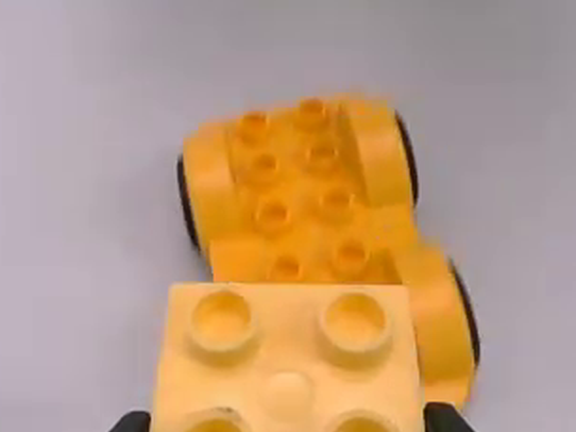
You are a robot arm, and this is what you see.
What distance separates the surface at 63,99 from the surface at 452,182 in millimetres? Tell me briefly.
The surface at 63,99 and the surface at 452,182 are 133 mm apart.
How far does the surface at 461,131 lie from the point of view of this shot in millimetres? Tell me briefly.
Seen from the camera, the surface at 461,131 lies at a depth of 224 mm.
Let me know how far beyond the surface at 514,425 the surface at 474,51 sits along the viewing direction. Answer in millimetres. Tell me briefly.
The depth of the surface at 474,51 exceeds that of the surface at 514,425 by 69 mm.
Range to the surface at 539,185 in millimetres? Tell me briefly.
The estimated depth of the surface at 539,185 from the camera is 210 mm.
